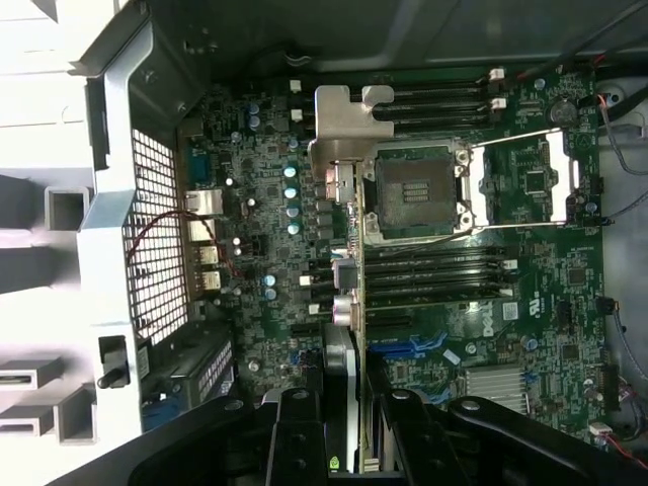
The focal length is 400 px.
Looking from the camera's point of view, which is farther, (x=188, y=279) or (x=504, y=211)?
(x=504, y=211)

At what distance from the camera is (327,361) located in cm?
14.0

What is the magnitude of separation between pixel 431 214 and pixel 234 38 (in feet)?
0.578

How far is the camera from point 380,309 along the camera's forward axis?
0.972ft

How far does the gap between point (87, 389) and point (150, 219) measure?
0.578 ft

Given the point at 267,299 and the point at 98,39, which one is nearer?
the point at 98,39

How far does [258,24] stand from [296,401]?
8.07 inches

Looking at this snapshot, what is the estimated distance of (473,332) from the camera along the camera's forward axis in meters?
0.301

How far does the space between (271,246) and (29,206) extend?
0.620ft

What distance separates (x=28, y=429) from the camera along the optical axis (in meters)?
0.288

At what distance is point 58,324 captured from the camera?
1.012 ft

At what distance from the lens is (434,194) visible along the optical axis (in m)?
0.294

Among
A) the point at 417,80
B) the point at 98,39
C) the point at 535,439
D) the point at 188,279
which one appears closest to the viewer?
the point at 535,439

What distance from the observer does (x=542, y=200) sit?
298mm

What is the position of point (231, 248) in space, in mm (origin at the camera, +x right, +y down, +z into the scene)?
(-67, 0, 293)

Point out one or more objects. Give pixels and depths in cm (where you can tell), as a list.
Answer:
- empty CPU socket [417,189]: 29.4 cm
- gpu [356,294]

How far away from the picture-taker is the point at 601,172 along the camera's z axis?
0.301 m

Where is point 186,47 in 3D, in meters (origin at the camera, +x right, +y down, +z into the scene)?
(-0.069, -0.103, 0.202)
